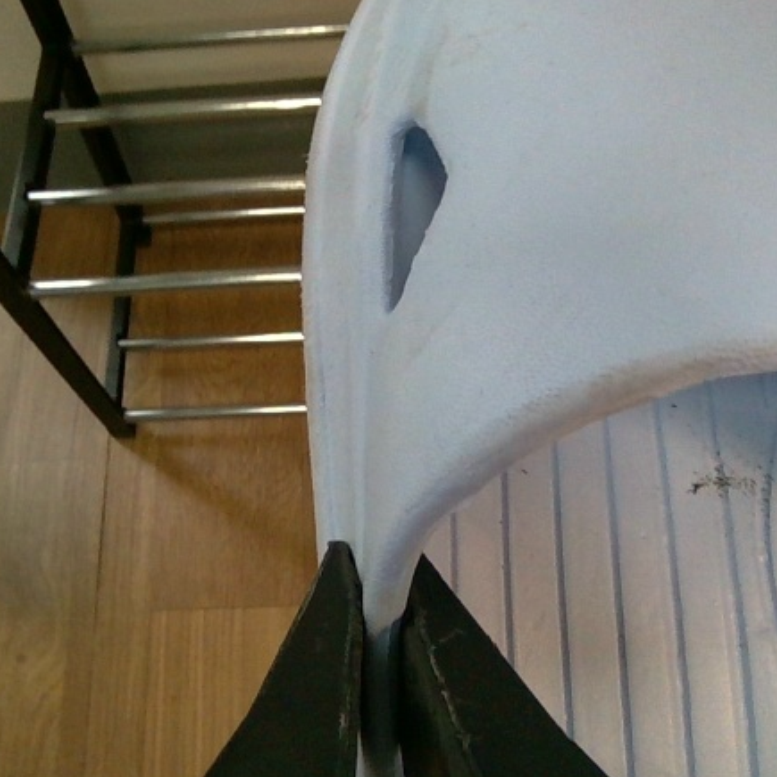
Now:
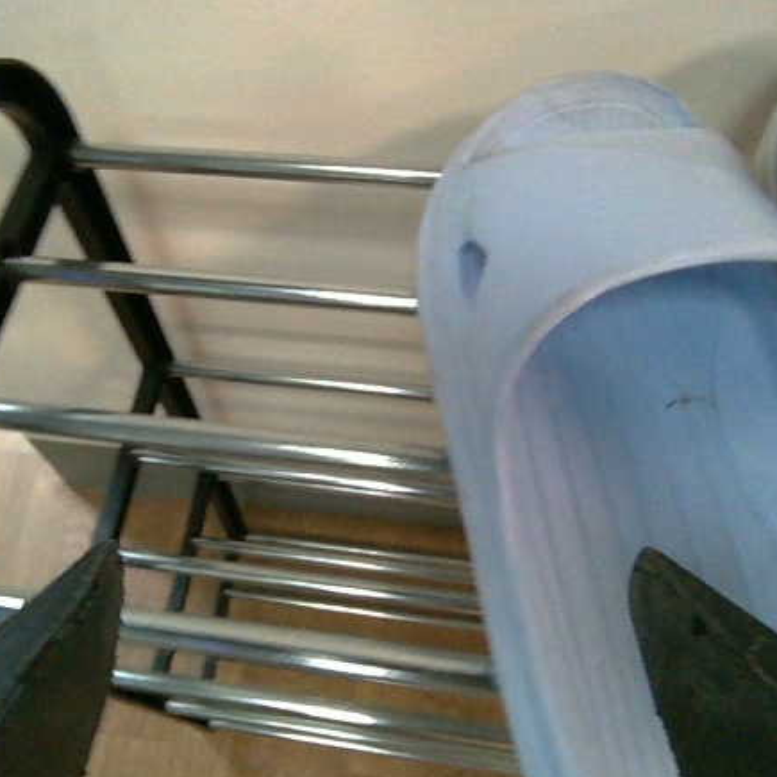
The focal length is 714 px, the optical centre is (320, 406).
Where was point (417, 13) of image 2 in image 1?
out of view
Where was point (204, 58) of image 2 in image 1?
out of view
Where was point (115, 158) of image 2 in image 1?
out of view
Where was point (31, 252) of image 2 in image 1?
out of view
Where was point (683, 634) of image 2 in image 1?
on the gripper
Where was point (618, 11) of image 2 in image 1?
out of view
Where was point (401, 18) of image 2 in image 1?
out of view
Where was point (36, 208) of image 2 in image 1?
out of view
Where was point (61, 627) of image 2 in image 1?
on the gripper
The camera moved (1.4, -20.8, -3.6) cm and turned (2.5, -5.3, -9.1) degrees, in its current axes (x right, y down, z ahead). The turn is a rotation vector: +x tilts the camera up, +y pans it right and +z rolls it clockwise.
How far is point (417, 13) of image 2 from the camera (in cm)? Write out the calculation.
Same point in image 1: out of view, so can't triangulate
Depth ≈ 24.9 cm
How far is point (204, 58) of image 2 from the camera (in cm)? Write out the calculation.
Same point in image 1: out of view, so can't triangulate
Depth ≈ 27.5 cm
